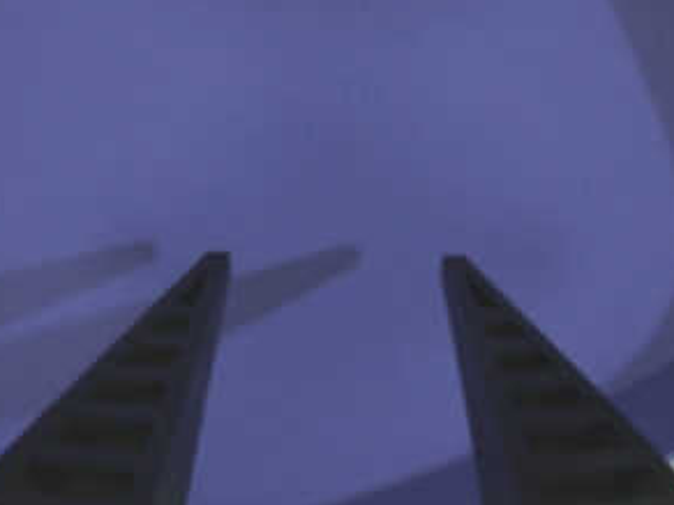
- I want to know how far pixel (169, 234) is from the camera. I need it in centimeters. Return JSON.
- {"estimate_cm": 14.7}
- Say how far pixel (132, 162) is from the tray at (248, 44). I need it in centimeters. Return JSON.
- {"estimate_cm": 3.8}
- Please report the distance between the lens and the tray at (248, 44). I need it in centimeters. Return JSON.
- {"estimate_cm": 12.2}
- What is the distance between the camera and pixel (84, 28)? I need it in centimeters. Return JSON.
- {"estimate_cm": 12.0}
- Is the separation between pixel (139, 476) and the camera under 11 cm? Return JSON.
- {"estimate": true}
- What's the length of the vector from pixel (84, 28) to pixel (153, 137)? I need it in centimeters. Return JSON.
- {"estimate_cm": 2.8}
- I'd like the distance from the camera to pixel (123, 74). I need it in centimeters. Return JSON.
- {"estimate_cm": 12.6}
